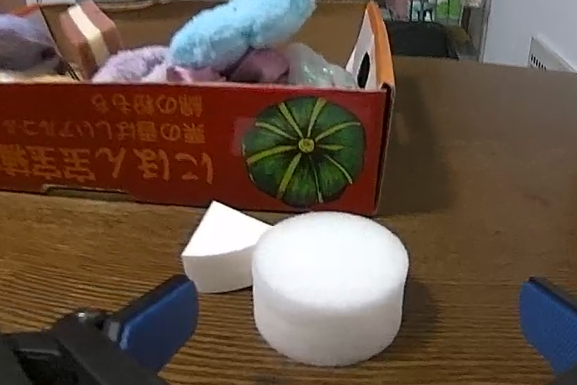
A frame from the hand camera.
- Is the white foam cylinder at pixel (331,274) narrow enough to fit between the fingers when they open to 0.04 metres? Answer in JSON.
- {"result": false}
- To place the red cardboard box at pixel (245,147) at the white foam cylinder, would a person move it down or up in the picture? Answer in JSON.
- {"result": "down"}
